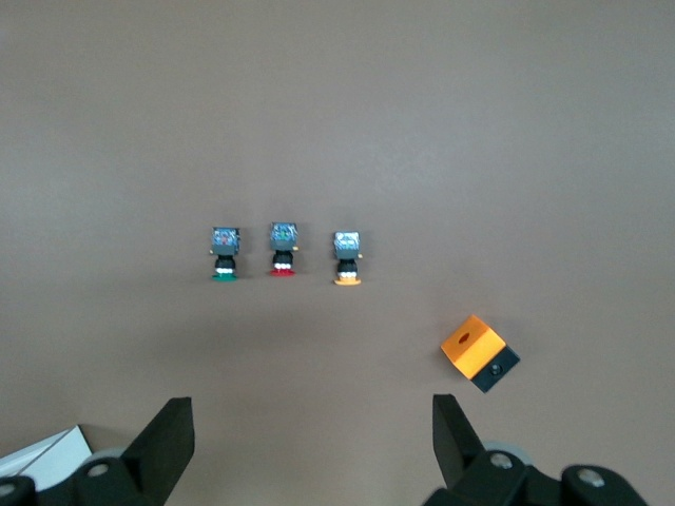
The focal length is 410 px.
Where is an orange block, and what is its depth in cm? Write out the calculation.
Pixel: (475, 343)
Endpoints: (454, 364), (491, 328)
Apparent size = sqrt((491 - 454)^2 + (364 - 328)^2) = 52 px
Real size: about 7.1 cm
Depth = focal length * real size / apparent size = 410 * 7.1 / 52 = 56.0 cm
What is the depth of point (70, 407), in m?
0.653
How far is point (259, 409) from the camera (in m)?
0.655
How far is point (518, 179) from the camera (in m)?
0.612
